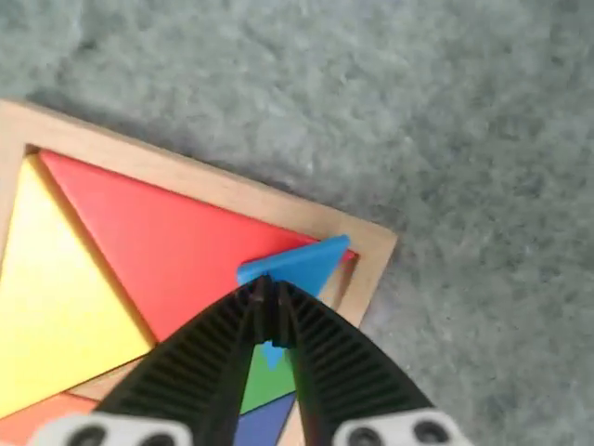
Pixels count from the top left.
Question: What distance separates the point at (266,96) from the camera? Use a full sentence.
Answer: The z-distance from the camera to the point at (266,96) is 12.3 centimetres.

Question: Which lies at a shorter distance from the camera: the point at (306,394) or the point at (374,70)? Use a full sentence.
Answer: In this photo, of the point at (306,394) and the point at (374,70), the one closer to the camera is the point at (306,394).

Question: Is the gap between the camera and the point at (13,177) smaller than 17 centimetres? Answer yes or no.
Answer: Yes

Question: So is the point at (64,170) further from the camera than 8 centimetres, would you say? Answer yes or no.
Answer: Yes

Question: what depth is the point at (109,419) at
Use a full sentence.
Answer: Along the camera's viewing axis, the point at (109,419) is 7.1 centimetres out.

